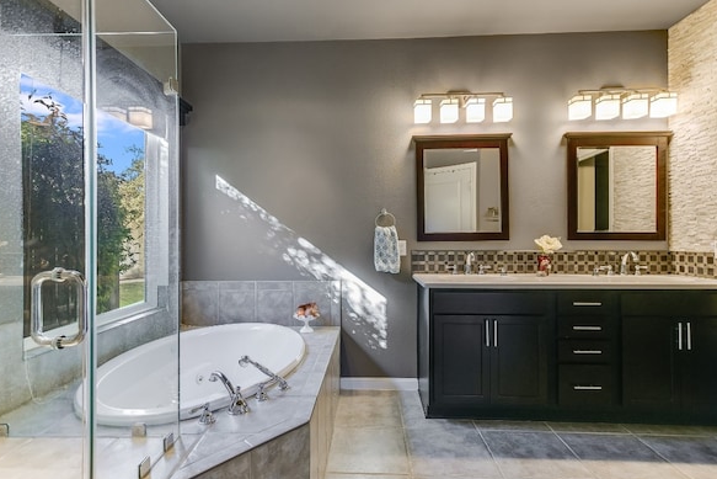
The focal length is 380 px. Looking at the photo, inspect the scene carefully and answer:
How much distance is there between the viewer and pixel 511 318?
2409mm

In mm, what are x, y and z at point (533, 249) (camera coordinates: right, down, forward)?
(1350, 74, 2929)

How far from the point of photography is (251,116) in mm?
2981

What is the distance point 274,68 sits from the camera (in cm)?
297

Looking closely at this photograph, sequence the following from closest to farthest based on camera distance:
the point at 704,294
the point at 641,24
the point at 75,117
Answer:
1. the point at 75,117
2. the point at 704,294
3. the point at 641,24

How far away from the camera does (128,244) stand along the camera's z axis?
1565 mm

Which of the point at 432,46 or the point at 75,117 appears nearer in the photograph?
the point at 75,117

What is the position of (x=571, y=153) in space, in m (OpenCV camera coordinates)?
(1.63, -0.66, 2.89)

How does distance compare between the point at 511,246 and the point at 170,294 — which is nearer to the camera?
the point at 170,294

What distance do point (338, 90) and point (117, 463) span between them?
104 inches

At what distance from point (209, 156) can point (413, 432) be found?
248cm

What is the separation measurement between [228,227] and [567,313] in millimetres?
2501

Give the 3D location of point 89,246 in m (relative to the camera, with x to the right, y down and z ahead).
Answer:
(-0.85, 0.02, 1.18)

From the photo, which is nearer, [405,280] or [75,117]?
[75,117]

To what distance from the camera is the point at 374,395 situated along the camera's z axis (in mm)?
2855

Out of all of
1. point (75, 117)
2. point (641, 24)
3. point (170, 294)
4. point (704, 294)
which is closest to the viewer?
point (75, 117)

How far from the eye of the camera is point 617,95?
2.84 meters

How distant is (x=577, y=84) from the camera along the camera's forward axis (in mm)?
2896

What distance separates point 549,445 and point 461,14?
280 centimetres

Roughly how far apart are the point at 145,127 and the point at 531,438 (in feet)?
8.83

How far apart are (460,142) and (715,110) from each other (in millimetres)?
1631

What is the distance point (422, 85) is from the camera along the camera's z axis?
2.94 metres

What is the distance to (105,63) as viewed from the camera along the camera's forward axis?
1594 mm
